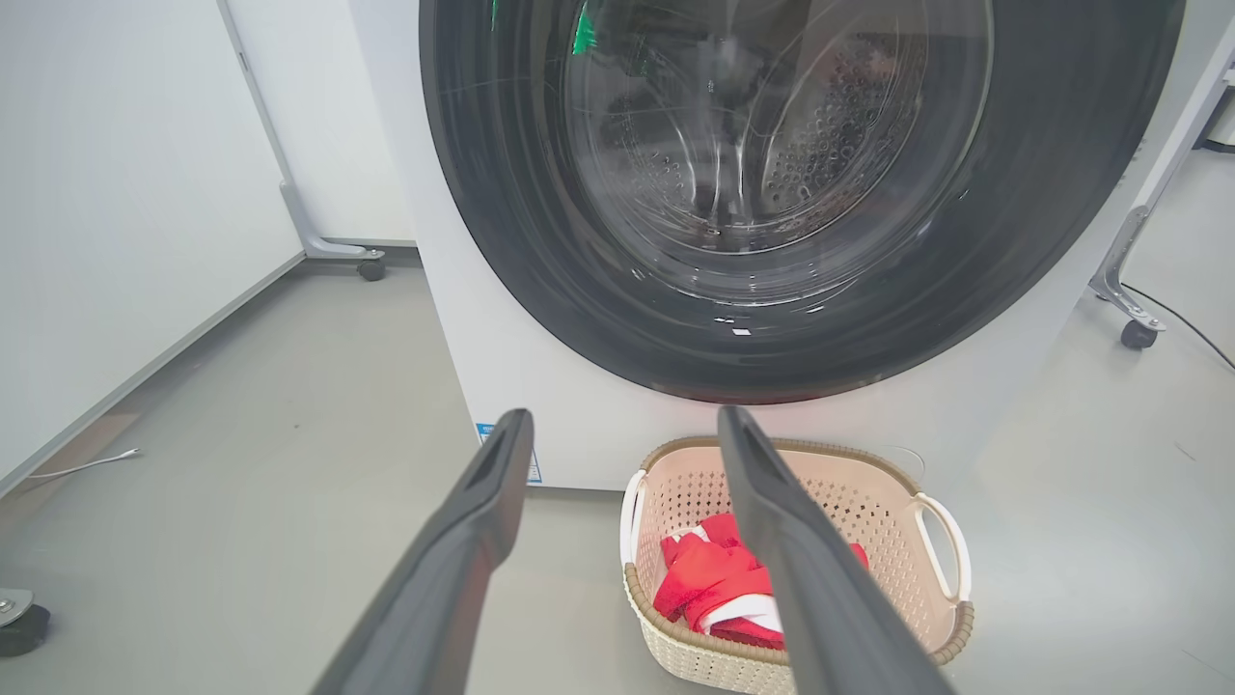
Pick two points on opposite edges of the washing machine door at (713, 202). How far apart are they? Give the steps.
Physical size ~ 42.9 cm
Edges: (455, 202), (1103, 202)
Size in the image = 1103 - 455 = 648 px
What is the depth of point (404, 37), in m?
0.315
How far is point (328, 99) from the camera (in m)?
0.941
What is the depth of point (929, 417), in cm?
45.7
